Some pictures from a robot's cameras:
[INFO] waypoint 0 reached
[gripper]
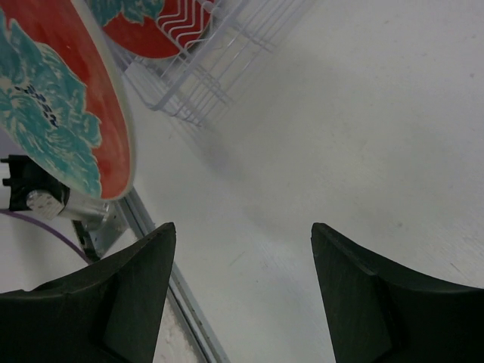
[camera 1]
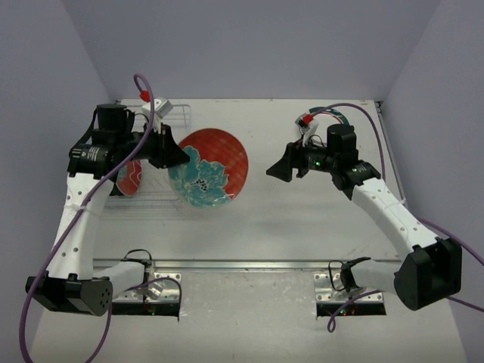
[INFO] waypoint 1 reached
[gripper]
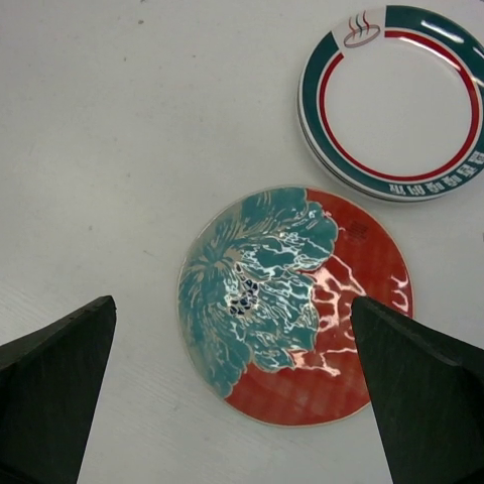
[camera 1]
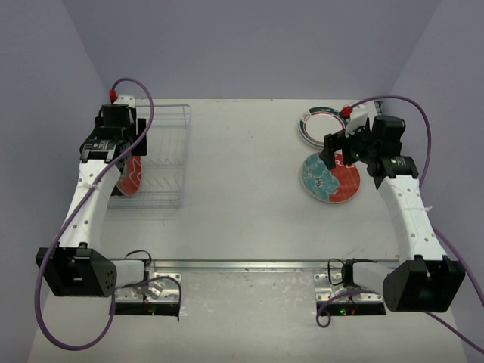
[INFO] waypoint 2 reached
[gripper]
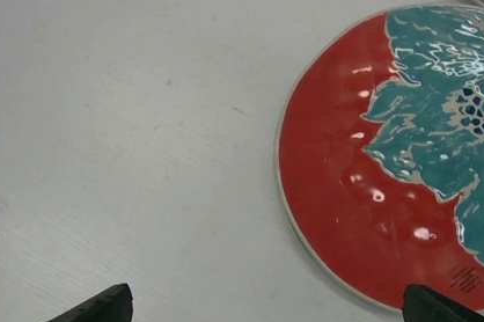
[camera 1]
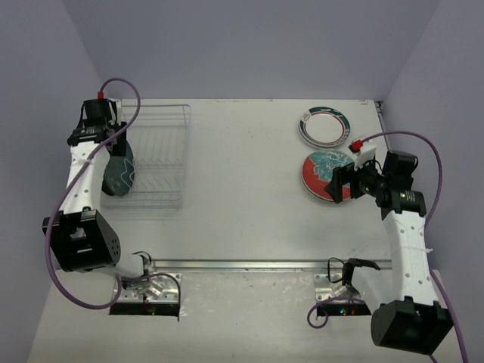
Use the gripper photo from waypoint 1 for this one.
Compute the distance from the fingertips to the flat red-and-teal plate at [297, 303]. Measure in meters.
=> 0.228 metres
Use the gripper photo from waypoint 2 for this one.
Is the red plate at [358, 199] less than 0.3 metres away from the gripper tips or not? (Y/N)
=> Y
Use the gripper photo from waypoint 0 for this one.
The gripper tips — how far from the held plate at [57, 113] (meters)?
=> 0.189 metres
